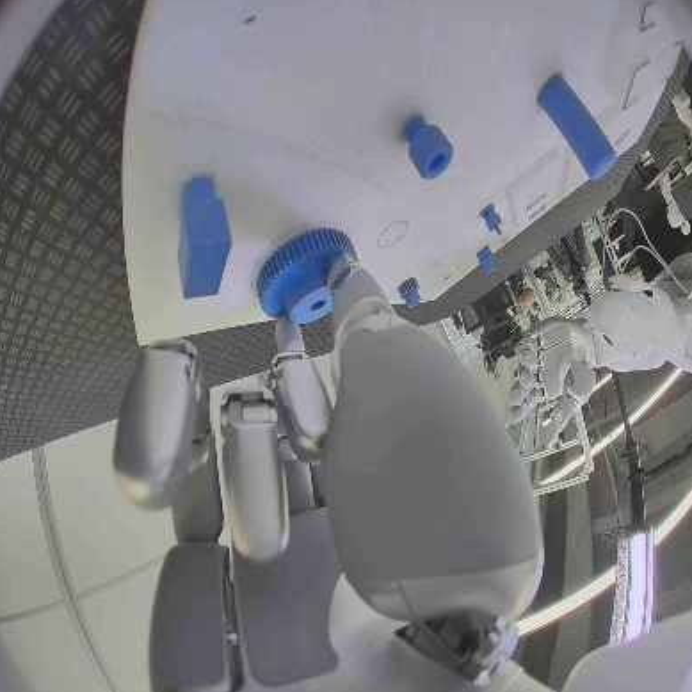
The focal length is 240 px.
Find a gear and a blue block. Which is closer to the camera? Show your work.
Gear: at (306, 276), depth ≈ 12.4 cm
Blue block: at (205, 235), depth ≈ 5.6 cm
Compare the depths: 5.6 < 12.4
Answer: blue block
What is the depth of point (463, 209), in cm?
16.3
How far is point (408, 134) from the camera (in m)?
0.068
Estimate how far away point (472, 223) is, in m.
0.193
